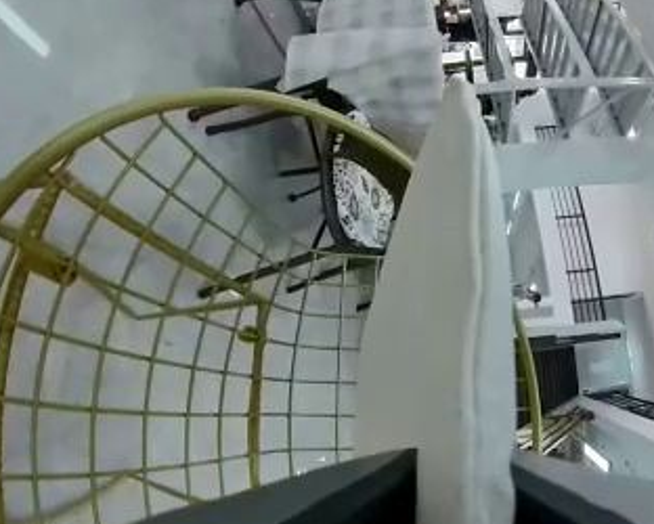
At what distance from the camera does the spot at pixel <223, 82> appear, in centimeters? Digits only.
88.5
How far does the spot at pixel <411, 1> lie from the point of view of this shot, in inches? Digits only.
20.7
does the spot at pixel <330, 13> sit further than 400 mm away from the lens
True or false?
true
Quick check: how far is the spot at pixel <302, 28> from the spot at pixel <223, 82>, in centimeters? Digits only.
72.4
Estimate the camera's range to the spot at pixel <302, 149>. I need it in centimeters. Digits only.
127.6
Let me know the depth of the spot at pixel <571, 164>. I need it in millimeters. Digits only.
1338
